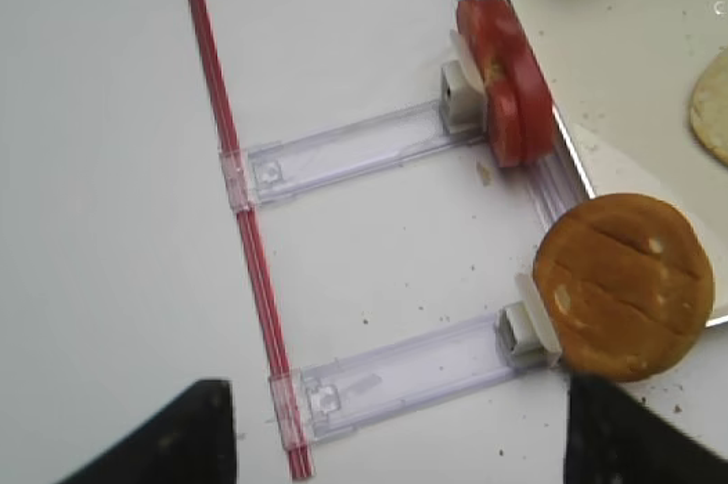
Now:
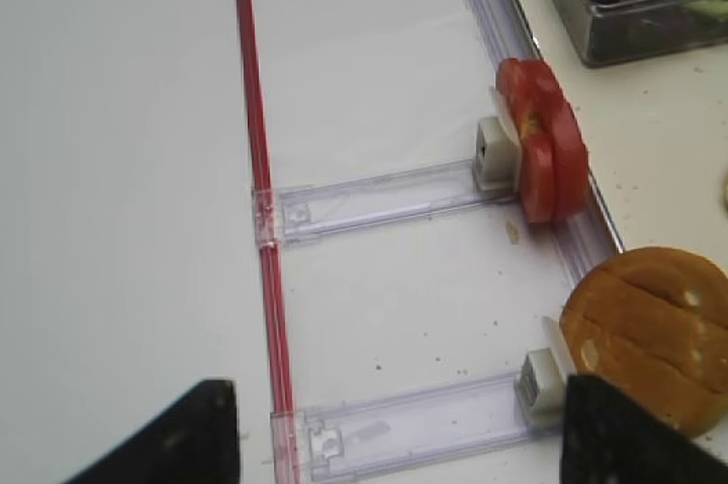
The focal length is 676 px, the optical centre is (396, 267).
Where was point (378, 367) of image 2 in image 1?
[365, 321]
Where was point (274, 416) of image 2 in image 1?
[272, 380]
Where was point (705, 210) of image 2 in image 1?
[670, 135]
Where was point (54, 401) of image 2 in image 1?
[61, 383]
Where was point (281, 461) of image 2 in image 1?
[284, 420]
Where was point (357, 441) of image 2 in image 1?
[353, 395]
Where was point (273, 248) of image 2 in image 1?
[249, 211]
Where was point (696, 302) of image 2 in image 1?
[660, 249]
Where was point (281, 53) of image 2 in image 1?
out of view
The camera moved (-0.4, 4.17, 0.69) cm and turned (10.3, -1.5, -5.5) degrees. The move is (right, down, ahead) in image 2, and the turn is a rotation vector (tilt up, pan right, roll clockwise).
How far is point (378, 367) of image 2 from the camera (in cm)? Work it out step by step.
Match in image 1: (365, 321)
Lens distortion: small
Corrected for the turn = (365, 321) rotated by (-10.3, 1.5, 5.5) degrees = (371, 444)
Parallax in y = 444 - 367 = 77 px
Pixels from centre = 444 - 267 = 177 px
Depth = (focal length × move down - pixels from centre × move ahead) / parallax = (676 × 4.17 - 177 × 0.69) / 77 = (2818.92 - 122.13) / 77 = 2696.79 / 77 = 35.0 cm
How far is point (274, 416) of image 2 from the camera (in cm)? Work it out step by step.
Match in image 1: (272, 380)
Lens distortion: small
Corrected for the turn = (272, 380) rotated by (-10.3, 1.5, 5.5) degrees = (268, 497)
Parallax in y = 497 - 416 = 81 px
Pixels from centre = 497 - 267 = 230 px
Depth = (focal length × move down - pixels from centre × move ahead) / parallax = (676 × 4.17 - 230 × 0.69) / 81 = (2818.92 - 158.7) / 81 = 2660.22 / 81 = 32.8 cm
